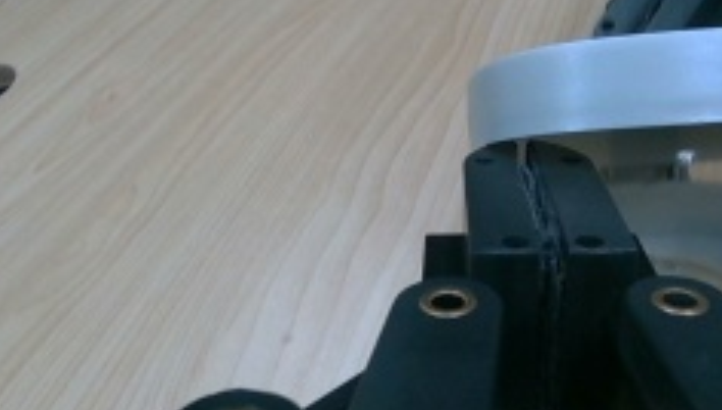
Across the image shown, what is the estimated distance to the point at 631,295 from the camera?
7.4 cm

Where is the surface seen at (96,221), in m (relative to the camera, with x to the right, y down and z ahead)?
(-0.120, 0.008, 0.331)

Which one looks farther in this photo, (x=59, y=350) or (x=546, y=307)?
(x=59, y=350)

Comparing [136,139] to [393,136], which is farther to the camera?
[136,139]

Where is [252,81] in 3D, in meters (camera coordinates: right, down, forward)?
(-0.059, -0.070, 0.386)

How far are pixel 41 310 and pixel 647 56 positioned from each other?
10.93 inches

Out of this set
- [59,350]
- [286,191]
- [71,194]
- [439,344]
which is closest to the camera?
[439,344]

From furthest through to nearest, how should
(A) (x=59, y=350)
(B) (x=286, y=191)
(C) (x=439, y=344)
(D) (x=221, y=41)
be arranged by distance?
(D) (x=221, y=41)
(B) (x=286, y=191)
(A) (x=59, y=350)
(C) (x=439, y=344)

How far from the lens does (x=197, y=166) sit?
345 mm

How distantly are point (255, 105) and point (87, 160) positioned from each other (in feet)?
0.288

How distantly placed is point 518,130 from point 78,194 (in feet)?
0.923

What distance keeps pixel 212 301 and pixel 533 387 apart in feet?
0.707

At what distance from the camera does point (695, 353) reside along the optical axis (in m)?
0.063

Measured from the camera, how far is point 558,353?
83mm

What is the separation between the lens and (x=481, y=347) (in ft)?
0.224

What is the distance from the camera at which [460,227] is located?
0.932ft

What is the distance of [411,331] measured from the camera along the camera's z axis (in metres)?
0.072

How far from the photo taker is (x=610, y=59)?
0.327 feet

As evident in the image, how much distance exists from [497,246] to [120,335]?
9.09 inches

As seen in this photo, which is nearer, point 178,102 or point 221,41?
point 178,102

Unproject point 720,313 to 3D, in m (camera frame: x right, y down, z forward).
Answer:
(0.040, 0.012, 0.069)

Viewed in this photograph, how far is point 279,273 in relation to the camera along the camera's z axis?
0.287m

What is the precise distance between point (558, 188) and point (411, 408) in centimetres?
4.9
